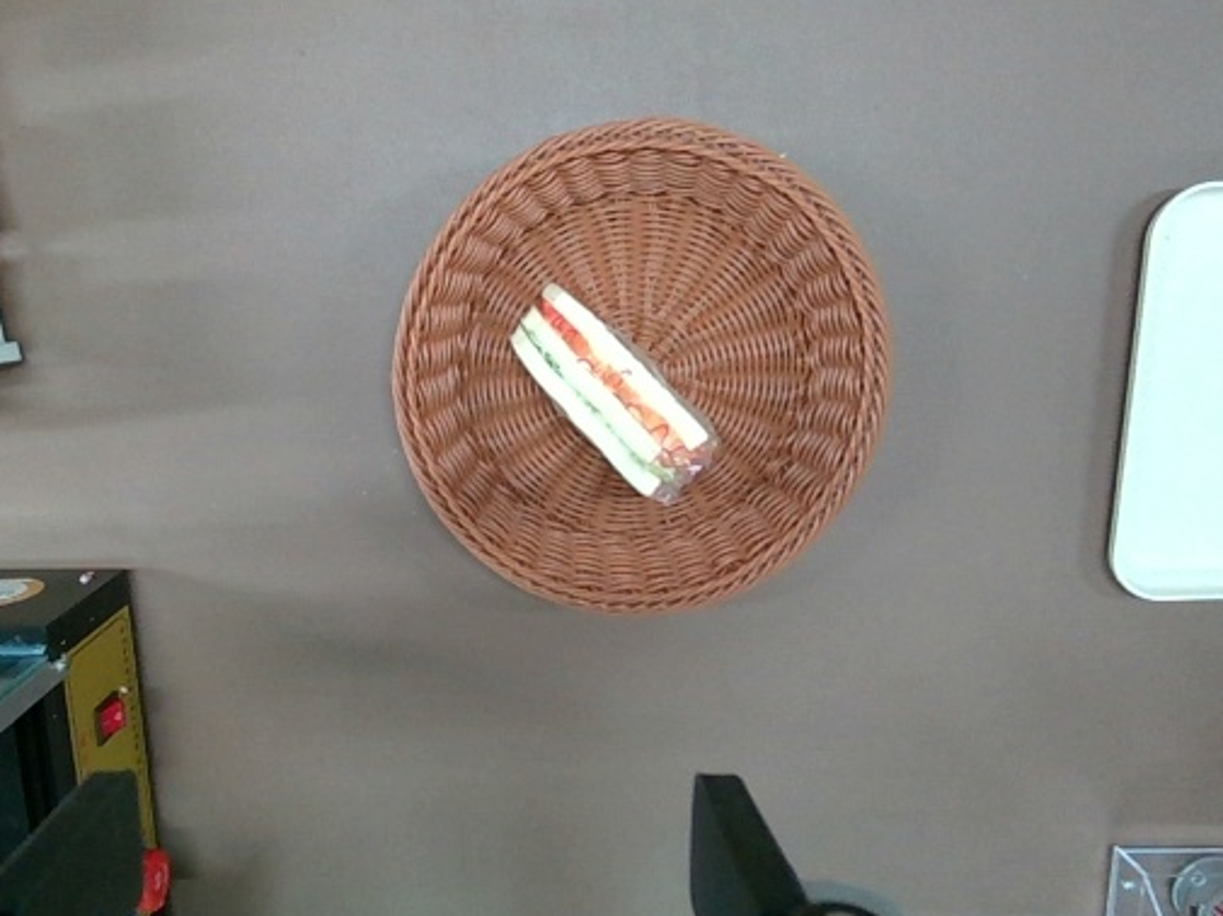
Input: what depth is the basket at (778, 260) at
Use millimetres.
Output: Depth: 574 millimetres.
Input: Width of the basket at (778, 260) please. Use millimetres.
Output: Best guess: 291 millimetres.
